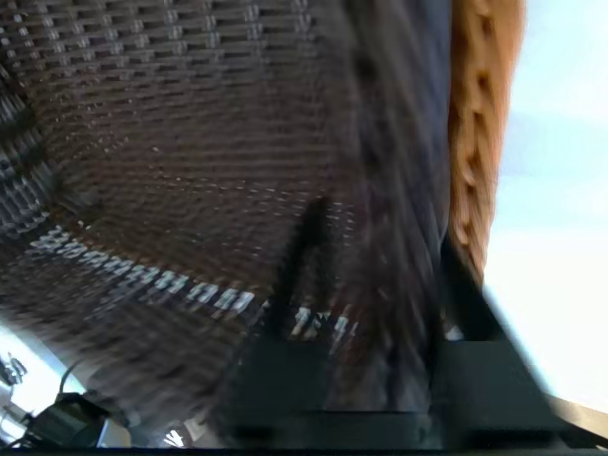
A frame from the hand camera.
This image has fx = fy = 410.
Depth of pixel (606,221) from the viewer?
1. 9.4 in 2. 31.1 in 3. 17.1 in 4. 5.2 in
1.

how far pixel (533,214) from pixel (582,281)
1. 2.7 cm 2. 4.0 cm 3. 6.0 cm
3.

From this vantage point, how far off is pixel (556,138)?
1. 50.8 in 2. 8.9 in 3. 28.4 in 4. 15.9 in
2.

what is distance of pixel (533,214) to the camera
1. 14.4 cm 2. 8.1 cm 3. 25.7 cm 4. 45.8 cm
3.

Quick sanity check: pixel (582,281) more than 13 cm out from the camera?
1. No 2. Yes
2.

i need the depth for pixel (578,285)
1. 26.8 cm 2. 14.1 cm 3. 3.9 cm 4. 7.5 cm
1.

